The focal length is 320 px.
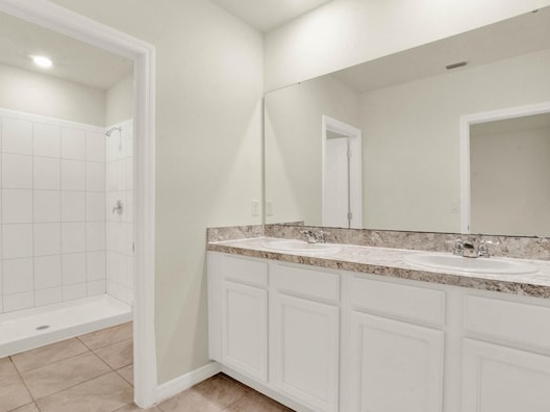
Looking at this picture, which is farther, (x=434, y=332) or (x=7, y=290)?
(x=7, y=290)

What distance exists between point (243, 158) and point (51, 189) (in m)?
2.30

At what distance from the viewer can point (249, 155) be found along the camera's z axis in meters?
2.41

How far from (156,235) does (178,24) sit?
1307 mm

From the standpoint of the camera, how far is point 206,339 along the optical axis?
214 centimetres

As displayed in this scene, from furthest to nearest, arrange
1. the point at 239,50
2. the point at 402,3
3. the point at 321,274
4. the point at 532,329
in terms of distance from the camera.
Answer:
the point at 239,50 → the point at 402,3 → the point at 321,274 → the point at 532,329

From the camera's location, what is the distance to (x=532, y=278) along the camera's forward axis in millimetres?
1076

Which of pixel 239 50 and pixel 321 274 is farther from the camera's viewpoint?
pixel 239 50

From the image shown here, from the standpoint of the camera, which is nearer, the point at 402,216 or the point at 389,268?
the point at 389,268

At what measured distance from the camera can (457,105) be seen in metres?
1.68

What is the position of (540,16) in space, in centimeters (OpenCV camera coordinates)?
(122, -88, 142)

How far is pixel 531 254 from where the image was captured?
4.76ft

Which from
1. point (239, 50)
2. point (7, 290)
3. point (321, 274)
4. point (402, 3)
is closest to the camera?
point (321, 274)

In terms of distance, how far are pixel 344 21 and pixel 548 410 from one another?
2.19 m

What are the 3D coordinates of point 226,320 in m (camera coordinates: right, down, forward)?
(-0.30, 0.72, 2.01)

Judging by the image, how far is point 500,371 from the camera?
1.07m

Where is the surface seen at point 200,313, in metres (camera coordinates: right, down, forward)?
(-0.49, 0.71, 2.11)

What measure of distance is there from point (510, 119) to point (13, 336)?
3.75 m

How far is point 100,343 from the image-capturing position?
2.66 m

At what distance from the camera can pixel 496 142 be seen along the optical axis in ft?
5.16

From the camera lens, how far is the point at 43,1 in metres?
1.46

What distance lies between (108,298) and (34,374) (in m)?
1.51

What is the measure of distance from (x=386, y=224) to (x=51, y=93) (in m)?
3.57
